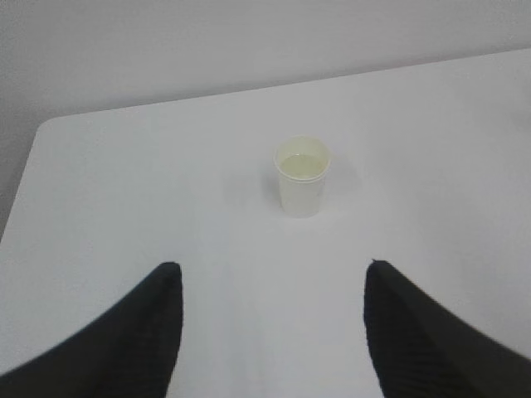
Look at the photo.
**Question:** what length is the cup at (303, 157)
[metres]
**Answer:** 0.100 metres

**Question:** How wide is the cup at (303, 157), so I know how far to open the claw in metres?
**Answer:** 0.054 metres

